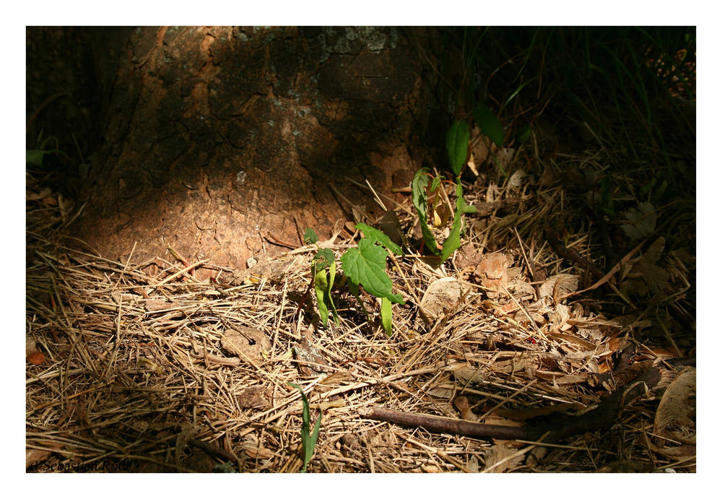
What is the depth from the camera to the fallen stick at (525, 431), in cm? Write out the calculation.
Edge pixels: (362, 417), (661, 372)
Real size across the line of sight ≈ 31.1 cm
Apparent size = sqrt((661 - 362)^2 + (417 - 372)^2) = 302 px
Focal length ≈ 800 px
Depth = focal length * real size / apparent size = 800 * 31.1 / 302 = 82.4 cm
